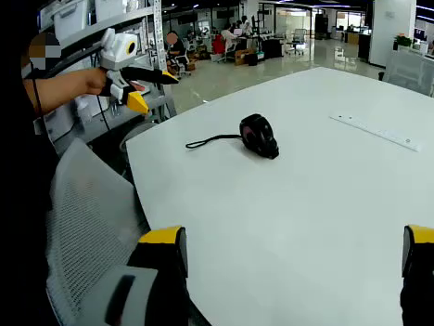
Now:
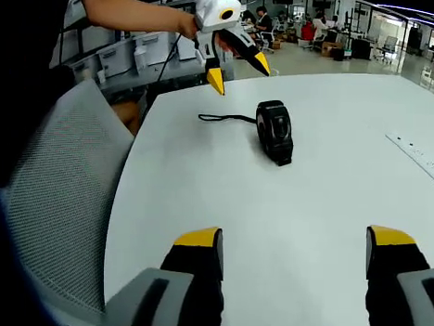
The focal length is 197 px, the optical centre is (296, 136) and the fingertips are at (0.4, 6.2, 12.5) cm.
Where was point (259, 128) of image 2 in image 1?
[245, 139]
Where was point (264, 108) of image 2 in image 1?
[250, 121]
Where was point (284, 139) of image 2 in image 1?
[270, 140]
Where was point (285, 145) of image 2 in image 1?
[272, 144]
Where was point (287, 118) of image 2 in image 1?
[268, 124]
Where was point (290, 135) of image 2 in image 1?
[272, 136]
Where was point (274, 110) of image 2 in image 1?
[258, 120]
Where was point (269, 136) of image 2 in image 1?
[260, 140]
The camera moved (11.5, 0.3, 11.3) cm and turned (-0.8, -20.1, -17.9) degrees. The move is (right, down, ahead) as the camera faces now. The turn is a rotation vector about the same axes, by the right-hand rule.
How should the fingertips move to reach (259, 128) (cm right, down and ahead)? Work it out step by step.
In image 1: (245, 139)
Lens distortion: small
Corrected for the turn = (245, 139) rotated by (0.8, 20.1, 17.9) degrees = (316, 131)
Shift in x = 316 - 259 = 57 px
Pixels from centre = 316 - 296 = 20 px
Depth = (focal length * move right - pixels from centre * move ahead) / shift = (197 * 11.5 - 20 * 11.3) / 57 = (2265.5 - 226) / 57 = 2039.5 / 57 = 35.8 cm
Right of the camera: about -6.9 cm
Down from the camera: about -1.5 cm
Offset = (right, down, depth) - fingertips = (-6.9, -1.5, 35.8) - (0.4, 6.2, 12.5) = (-7.3, -7.7, 23.3) cm
Between the fingers? no
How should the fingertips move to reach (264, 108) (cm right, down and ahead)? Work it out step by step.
In image 1: (250, 121)
Lens distortion: small
Corrected for the turn = (250, 121) rotated by (0.8, 20.1, 17.9) degrees = (326, 116)
Shift in x = 326 - 264 = 62 px
Pixels from centre = 326 - 296 = 30 px
Depth = (focal length * move right - pixels from centre * move ahead) / shift = (197 * 11.5 - 30 * 11.3) / 62 = (2265.5 - 339) / 62 = 1926.5 / 62 = 31.1 cm
Right of the camera: about -5.1 cm
Down from the camera: about -4.6 cm
Offset = (right, down, depth) - fingertips = (-5.1, -4.6, 31.1) - (0.4, 6.2, 12.5) = (-5.5, -10.8, 18.6) cm
Between the fingers? no
